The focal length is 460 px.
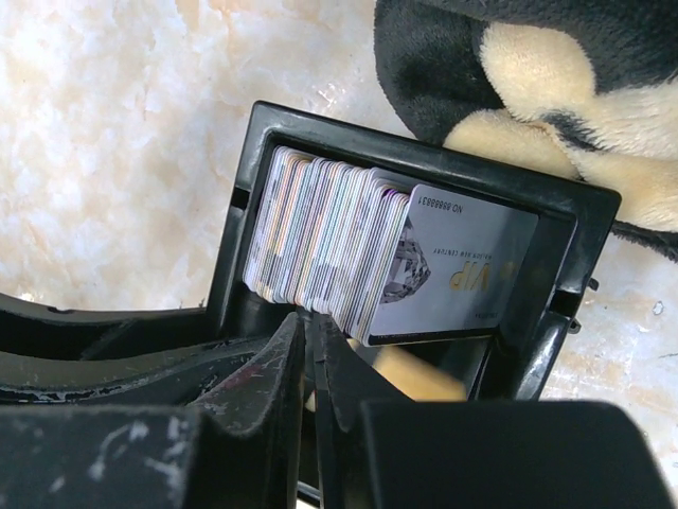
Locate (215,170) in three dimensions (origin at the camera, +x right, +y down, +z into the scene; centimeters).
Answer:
(-6.9, -4.7, 25.2)

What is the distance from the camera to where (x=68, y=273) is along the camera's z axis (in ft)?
0.960

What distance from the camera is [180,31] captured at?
24.8 centimetres

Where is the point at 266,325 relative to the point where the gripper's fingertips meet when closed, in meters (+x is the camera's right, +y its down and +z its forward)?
(-0.020, 0.007, 0.033)

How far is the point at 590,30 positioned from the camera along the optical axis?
0.297 feet

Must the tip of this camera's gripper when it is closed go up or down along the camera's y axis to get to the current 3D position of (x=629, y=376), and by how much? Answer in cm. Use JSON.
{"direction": "down", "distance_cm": 3.3}

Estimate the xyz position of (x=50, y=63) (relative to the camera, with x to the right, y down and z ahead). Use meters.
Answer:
(-0.180, -0.119, 0.276)

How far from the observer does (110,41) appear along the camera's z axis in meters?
0.261

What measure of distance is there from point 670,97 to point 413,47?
9.1 centimetres

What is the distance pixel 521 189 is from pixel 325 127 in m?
0.065

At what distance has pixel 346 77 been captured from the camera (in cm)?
22.5

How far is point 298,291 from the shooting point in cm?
16.5

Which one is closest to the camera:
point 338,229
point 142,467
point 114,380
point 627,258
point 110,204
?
point 142,467

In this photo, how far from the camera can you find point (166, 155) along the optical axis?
0.853 ft

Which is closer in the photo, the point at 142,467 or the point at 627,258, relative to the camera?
the point at 142,467

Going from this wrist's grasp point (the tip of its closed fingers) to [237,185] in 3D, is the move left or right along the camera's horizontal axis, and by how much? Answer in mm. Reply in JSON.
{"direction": "left", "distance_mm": 27}

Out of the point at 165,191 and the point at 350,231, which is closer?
the point at 350,231

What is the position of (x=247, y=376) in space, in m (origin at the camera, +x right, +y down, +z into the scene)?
(-0.018, 0.024, 0.091)

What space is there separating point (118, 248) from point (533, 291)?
23.7 centimetres

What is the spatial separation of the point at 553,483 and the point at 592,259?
0.394ft

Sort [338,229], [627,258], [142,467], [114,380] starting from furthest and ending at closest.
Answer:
[627,258]
[338,229]
[114,380]
[142,467]

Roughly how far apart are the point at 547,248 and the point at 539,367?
0.038m

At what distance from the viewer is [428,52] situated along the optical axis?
0.155m

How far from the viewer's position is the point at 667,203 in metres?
0.126

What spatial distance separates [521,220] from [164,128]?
0.197m

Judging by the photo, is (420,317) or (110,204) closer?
(420,317)

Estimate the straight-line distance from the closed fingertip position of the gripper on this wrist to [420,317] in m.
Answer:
0.040
